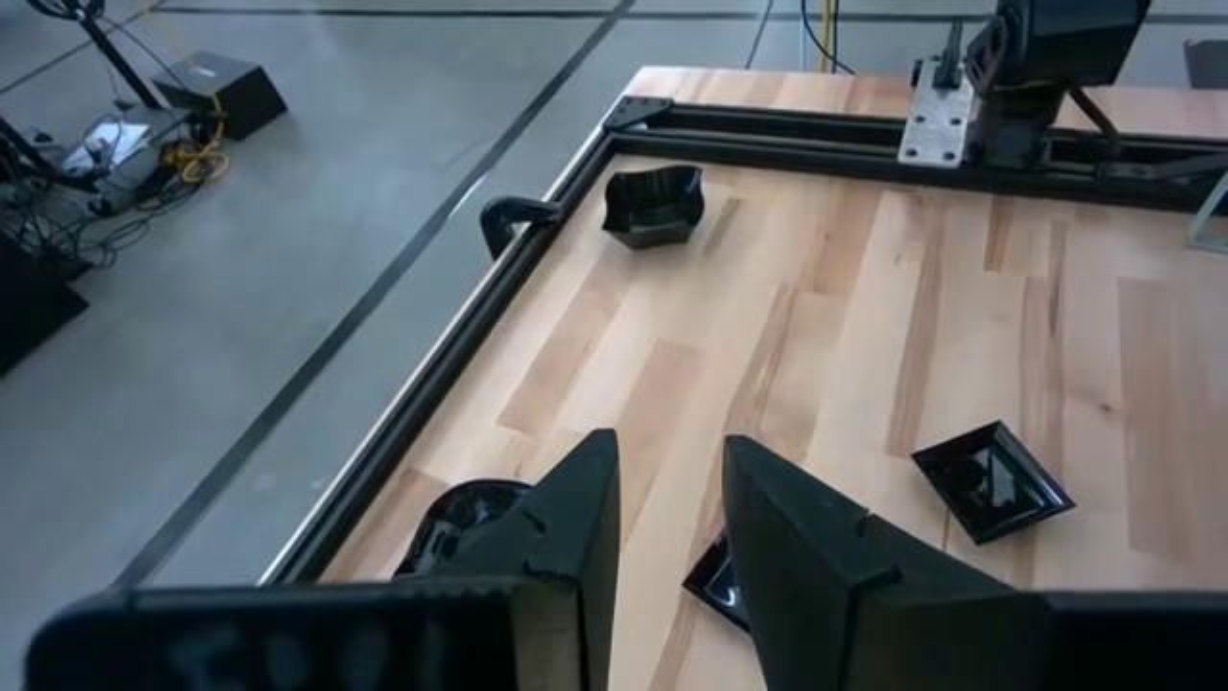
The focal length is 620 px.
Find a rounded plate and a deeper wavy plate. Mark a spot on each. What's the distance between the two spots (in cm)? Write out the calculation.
Rounded plate: pixel (461, 523), depth ≈ 39.3 cm
Deeper wavy plate: pixel (653, 204), depth ≈ 56.7 cm
Difference in the image plane ≈ 27.6 cm
Depth difference = 56.7 - 39.3 = 17.4 cm
Distance = √(difference in the image plane² + depth difference²) = √(27.6² + 17.4²) = 32.6 cm
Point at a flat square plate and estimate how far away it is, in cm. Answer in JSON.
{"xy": [989, 480], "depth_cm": 36.4}
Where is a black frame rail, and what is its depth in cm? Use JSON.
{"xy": [480, 327], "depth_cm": 52.2}
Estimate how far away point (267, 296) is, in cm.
202.1
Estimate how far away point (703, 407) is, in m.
0.443
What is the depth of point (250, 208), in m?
2.389
